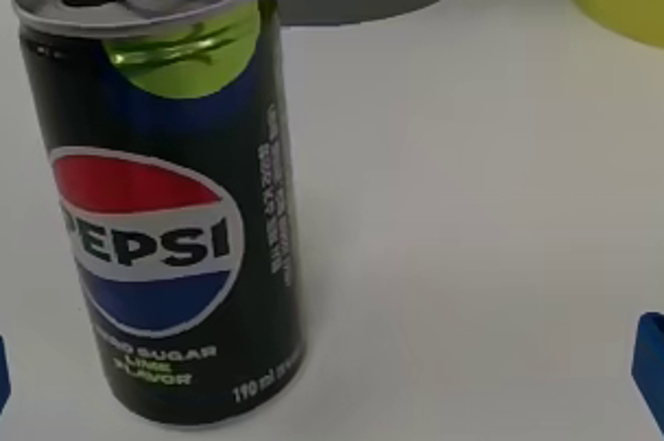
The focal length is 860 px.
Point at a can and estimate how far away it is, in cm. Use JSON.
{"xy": [160, 105], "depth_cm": 15.8}
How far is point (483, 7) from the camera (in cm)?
41.5
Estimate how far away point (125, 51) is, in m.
0.153
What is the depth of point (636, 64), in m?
0.351
